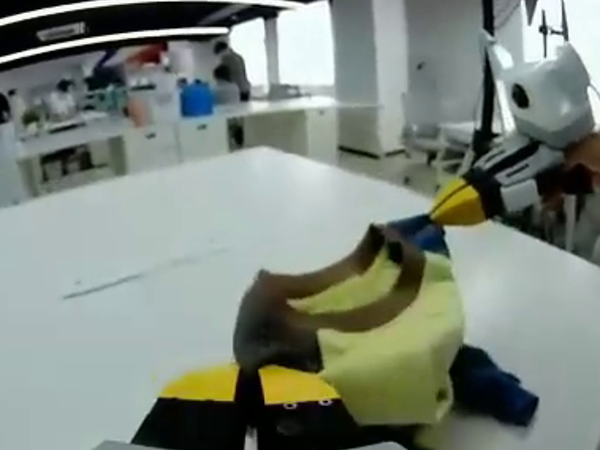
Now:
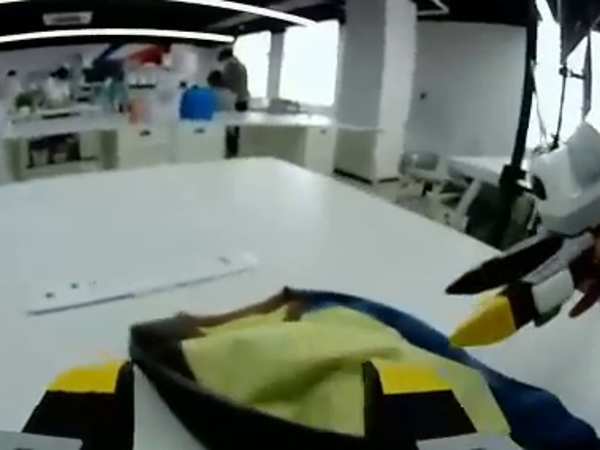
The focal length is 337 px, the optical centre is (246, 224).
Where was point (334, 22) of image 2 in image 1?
[324, 2]
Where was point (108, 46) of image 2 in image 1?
[105, 53]
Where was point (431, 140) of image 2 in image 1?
[429, 109]
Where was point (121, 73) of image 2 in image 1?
[121, 78]
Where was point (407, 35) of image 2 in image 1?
[396, 7]
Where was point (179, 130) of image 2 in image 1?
[182, 129]
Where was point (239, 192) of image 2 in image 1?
[233, 184]
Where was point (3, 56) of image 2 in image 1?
[3, 76]
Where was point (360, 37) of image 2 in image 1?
[348, 14]
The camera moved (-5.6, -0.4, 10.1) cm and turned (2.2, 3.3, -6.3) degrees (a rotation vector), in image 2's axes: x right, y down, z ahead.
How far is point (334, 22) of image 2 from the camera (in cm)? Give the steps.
Same point in image 1: (324, 2)
Lens distortion: too large to triangulate
Depth by eye ≈ 432.6 cm
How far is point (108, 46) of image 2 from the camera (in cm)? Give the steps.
Same point in image 1: (105, 53)
Lens distortion: too large to triangulate
Depth by eye ≈ 492.2 cm
